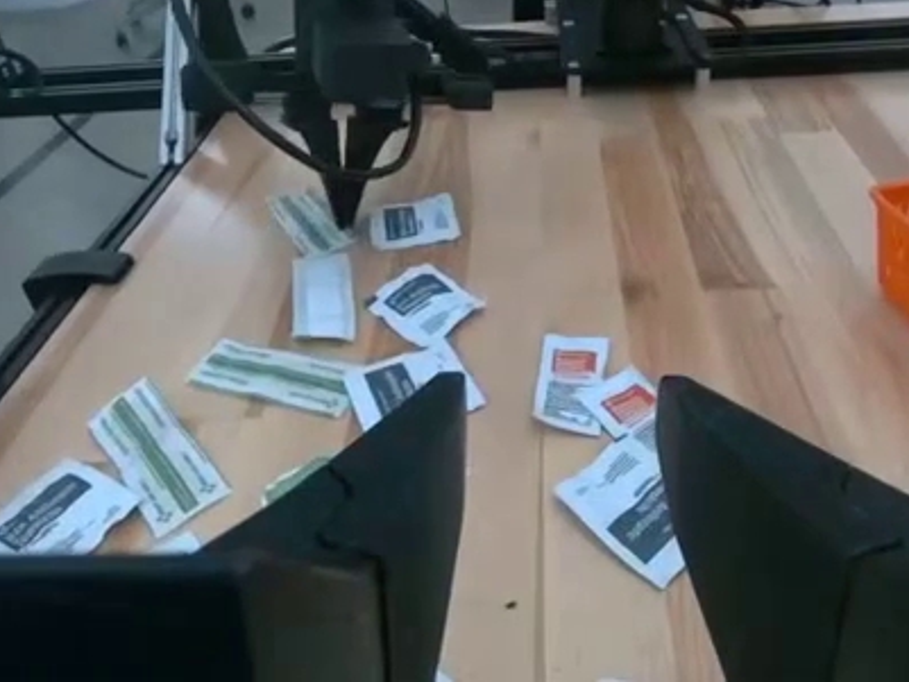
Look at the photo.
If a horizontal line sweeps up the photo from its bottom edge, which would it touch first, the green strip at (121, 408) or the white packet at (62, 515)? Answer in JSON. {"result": "the white packet"}
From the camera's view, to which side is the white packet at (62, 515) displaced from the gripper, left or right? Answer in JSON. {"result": "left"}
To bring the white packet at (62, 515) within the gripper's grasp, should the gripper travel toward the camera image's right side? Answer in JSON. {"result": "no"}
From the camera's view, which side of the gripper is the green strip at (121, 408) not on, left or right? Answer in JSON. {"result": "right"}
